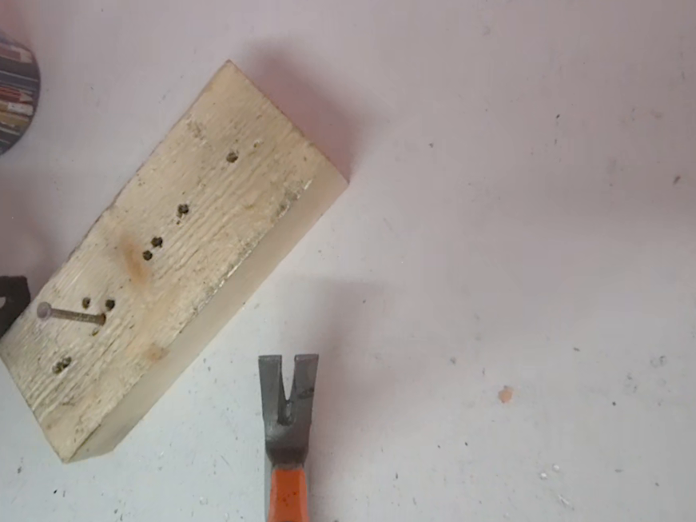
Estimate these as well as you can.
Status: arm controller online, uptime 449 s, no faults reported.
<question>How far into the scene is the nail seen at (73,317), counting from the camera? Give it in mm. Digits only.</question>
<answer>278</answer>
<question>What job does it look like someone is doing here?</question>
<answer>It looks like a nail is being pulled out of a wooden block with a pry tool.</answer>
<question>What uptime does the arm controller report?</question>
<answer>449 s</answer>
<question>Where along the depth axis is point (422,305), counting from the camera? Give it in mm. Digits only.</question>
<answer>274</answer>
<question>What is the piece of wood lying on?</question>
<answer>The piece of wood is lying on a white surface with small specks on it.</answer>
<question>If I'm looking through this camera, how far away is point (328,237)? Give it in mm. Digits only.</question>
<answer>290</answer>
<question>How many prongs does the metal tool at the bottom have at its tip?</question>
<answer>The metal tool has two prongs at its tip.</answer>
